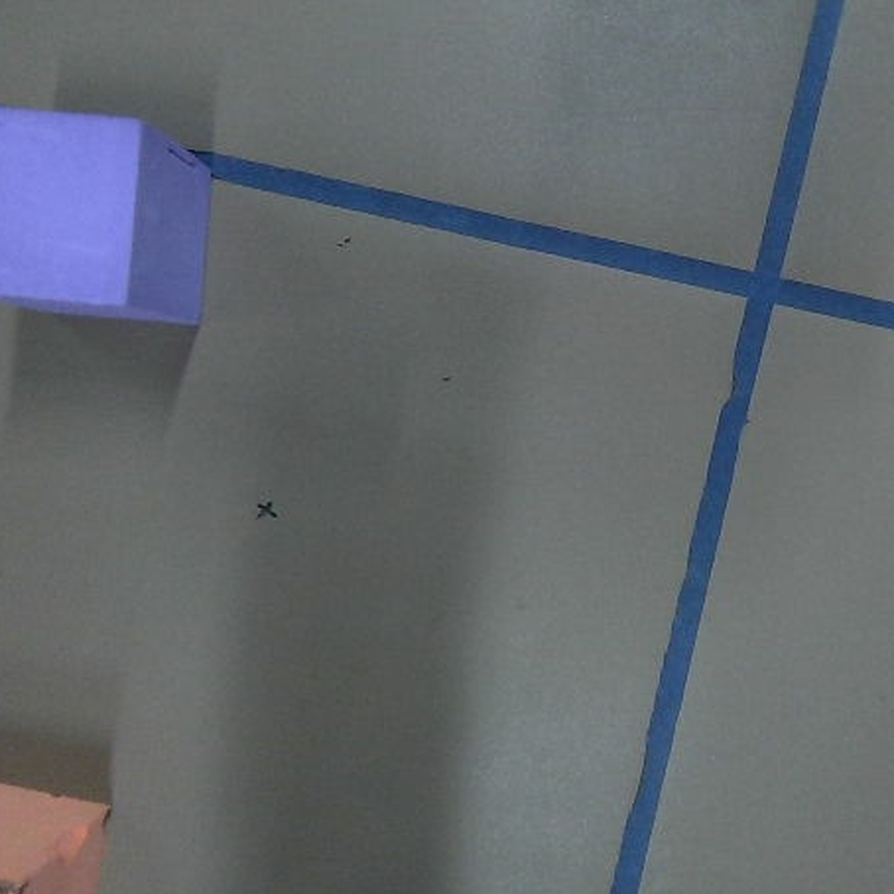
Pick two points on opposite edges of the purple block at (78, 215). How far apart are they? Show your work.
Real span ~ 6.2 cm
Opposite edges: (71, 312), (87, 115)
Apparent span = sqrt((87 - 71)**2 + (312 - 115)**2) = 198 px
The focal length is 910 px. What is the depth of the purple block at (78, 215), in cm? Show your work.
Depth = focal length * real span / apparent span = 910 * 6.2 / 198 = 28.5 cm
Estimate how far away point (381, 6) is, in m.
0.345
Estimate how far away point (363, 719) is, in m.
0.348
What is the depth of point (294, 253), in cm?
34.6
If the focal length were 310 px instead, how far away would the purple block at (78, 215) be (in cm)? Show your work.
Depth = focal length * real span / apparent span = 310 * 6.2 / 198 = 9.7 cm
